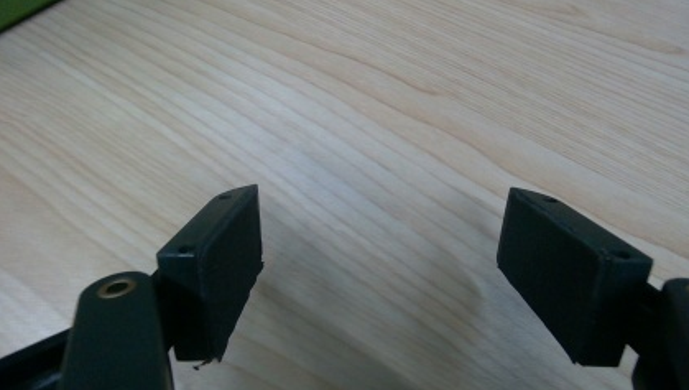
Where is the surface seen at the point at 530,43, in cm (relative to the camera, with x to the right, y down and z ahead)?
(8.8, -7.2, 16.8)

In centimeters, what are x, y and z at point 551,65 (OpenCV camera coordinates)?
(9.5, -5.9, 16.2)

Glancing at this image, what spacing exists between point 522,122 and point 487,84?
2.3cm

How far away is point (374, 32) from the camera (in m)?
0.166

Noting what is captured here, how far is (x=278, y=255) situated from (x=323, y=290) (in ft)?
0.058

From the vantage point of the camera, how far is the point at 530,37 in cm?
17.1

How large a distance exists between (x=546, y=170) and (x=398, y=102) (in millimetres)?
62

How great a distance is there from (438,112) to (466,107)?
13mm

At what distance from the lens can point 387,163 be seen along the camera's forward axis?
0.429 ft

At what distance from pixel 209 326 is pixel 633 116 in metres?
0.179

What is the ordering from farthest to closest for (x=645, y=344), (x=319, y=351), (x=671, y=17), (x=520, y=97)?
(x=671, y=17) > (x=520, y=97) > (x=319, y=351) > (x=645, y=344)

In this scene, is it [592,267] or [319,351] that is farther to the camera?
[319,351]

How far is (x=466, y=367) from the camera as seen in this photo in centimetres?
9.9

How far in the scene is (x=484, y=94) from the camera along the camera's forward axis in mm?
151

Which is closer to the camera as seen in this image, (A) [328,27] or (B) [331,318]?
(B) [331,318]

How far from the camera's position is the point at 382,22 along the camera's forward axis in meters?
0.169

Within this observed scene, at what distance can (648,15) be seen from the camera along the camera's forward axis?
18.3 cm

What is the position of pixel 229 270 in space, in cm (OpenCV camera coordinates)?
(-2.4, 1.6, 7.4)

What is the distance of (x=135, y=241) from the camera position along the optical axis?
0.112 metres

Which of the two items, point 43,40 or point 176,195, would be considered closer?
point 176,195

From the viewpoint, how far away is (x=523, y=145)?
0.455 feet

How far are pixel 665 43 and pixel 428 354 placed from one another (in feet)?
0.632

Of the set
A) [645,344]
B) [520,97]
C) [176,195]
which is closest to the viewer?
[645,344]
